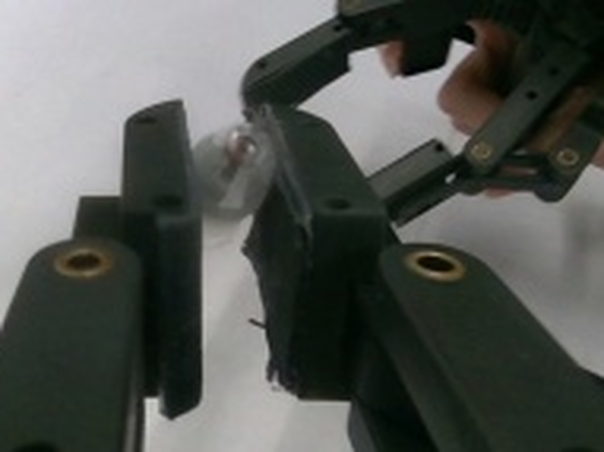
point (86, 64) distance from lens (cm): 34.9
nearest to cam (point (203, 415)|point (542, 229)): point (203, 415)
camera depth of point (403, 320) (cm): 7.6
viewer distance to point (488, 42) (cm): 27.3
